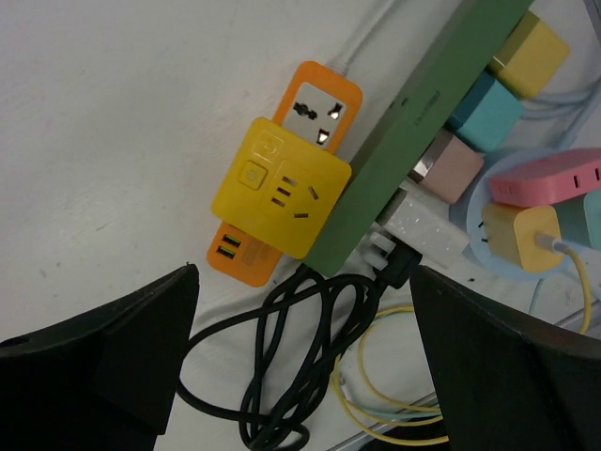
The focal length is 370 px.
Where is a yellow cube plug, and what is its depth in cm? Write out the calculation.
Pixel: (512, 227)
Edges: (520, 266), (524, 209)
Size in pixels = sqrt((524 - 520)**2 + (266 - 209)**2) = 57 px
Actual size ~ 3.8 cm
Distance from the camera = focal length * actual size / size in pixels = 370 * 3.8 / 57 = 24.7 cm
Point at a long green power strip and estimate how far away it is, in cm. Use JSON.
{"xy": [481, 23], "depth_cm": 22.0}
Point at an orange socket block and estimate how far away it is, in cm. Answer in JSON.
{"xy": [254, 260], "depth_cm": 26.0}
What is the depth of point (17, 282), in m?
0.292
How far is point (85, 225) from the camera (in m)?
0.285
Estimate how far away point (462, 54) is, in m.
0.223
